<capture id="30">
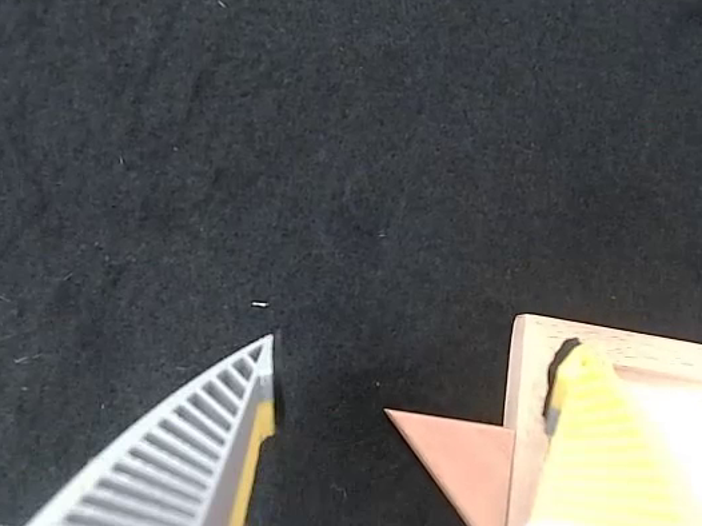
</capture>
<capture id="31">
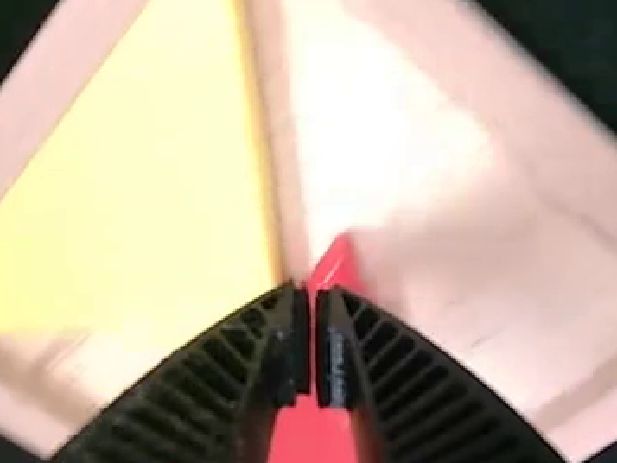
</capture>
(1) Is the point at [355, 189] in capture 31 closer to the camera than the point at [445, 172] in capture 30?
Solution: yes
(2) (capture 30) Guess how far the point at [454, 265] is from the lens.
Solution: 7.1 in
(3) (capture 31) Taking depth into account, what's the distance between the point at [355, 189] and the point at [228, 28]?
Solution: 1.4 in
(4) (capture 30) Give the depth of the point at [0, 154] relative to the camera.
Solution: 6.4 in
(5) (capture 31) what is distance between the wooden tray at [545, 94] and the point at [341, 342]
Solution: 2.0 in
